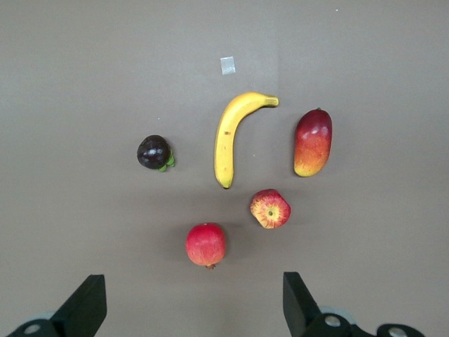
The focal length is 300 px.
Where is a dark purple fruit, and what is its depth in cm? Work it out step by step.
Location: (154, 154)
Opposite edges: (140, 162), (169, 146)
Apparent size = sqrt((169 - 140)^2 + (162 - 146)^2) = 33 px
Physical size ≈ 5.9 cm
Depth = focal length * physical size / apparent size = 300 * 5.9 / 33 = 53.6 cm
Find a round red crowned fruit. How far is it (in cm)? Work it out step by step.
Location: (205, 242)
Opposite edges: (205, 223), (205, 266)
Apparent size = 266 - 223 = 43 px
Physical size ≈ 7.8 cm
Depth = focal length * physical size / apparent size = 300 * 7.8 / 43 = 54.4 cm
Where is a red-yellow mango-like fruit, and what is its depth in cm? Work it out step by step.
Location: (314, 130)
Opposite edges: (311, 175), (315, 109)
Apparent size = sqrt((315 - 311)^2 + (175 - 109)^2) = 66 px
Physical size ≈ 11.5 cm
Depth = focal length * physical size / apparent size = 300 * 11.5 / 66 = 52.3 cm
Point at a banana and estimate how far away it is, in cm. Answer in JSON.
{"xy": [248, 102], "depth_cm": 52.8}
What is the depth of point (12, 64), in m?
0.570
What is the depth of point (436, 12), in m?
0.522
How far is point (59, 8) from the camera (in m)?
0.550
